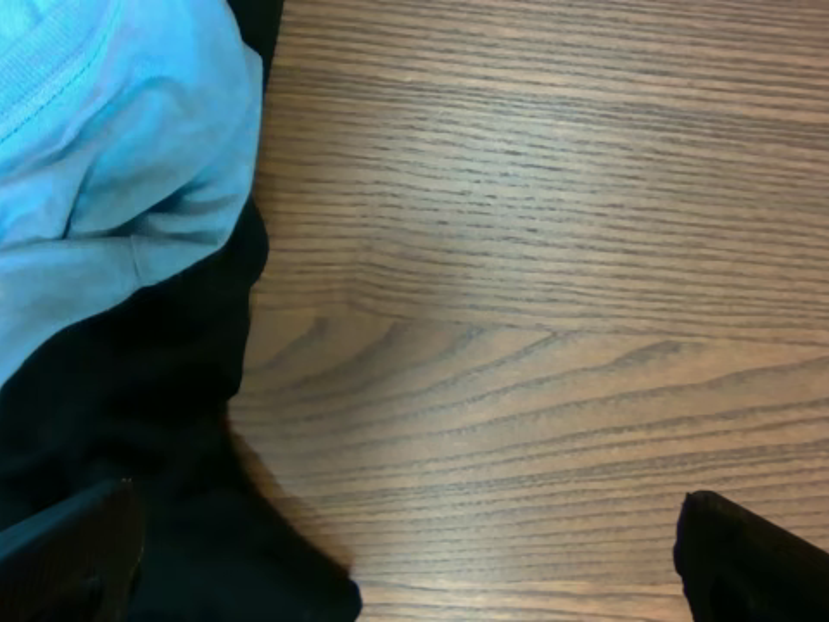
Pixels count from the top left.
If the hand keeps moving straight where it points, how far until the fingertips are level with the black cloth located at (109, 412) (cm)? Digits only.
9.0

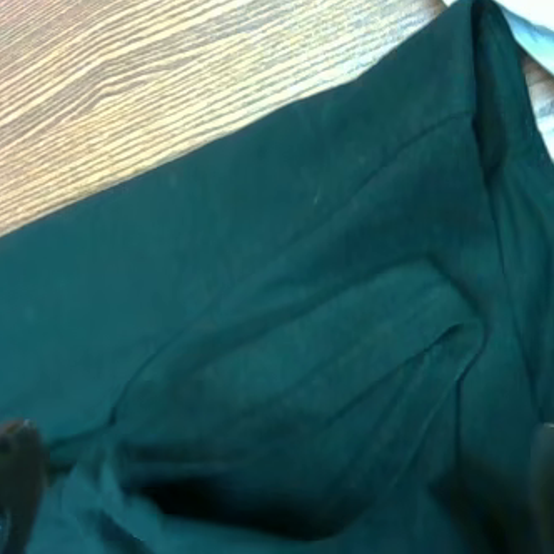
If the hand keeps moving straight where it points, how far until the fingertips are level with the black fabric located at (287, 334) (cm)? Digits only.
10.7

